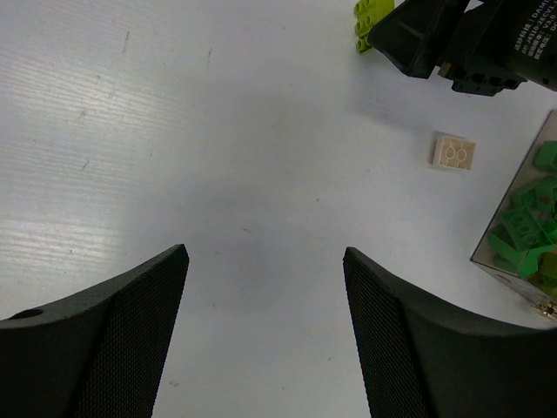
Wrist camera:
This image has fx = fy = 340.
Operator: I want to know how far the surface at (451, 392) is from the camera. I need it in mm. Tell me briefly.
Robot: Its depth is about 61 millimetres.
Operator: I want to know how far the surface at (331, 203) is from the camera. I need it in mm. Tell me briefly.
Robot: Its depth is about 341 millimetres.
Operator: I want to know how far the surface at (63, 340) is from the camera. I need it in mm. Tell me briefly.
Robot: Its depth is about 66 millimetres.
Operator: I want to know how far the surface at (140, 136) is from the camera. I need it in mm. Tell me briefly.
Robot: Its depth is about 275 millimetres.
Operator: I want to know how far the surface at (329, 70) is from the camera. I need it in mm. Tell me briefly.
Robot: Its depth is about 318 millimetres.
Operator: I want to know how far the surface at (118, 31) is from the camera. I need it in mm. Tell me briefly.
Robot: Its depth is about 258 millimetres.
Operator: Depth to the surface at (438, 91), please. I need it in mm. Tell me briefly.
Robot: Close to 361 millimetres.
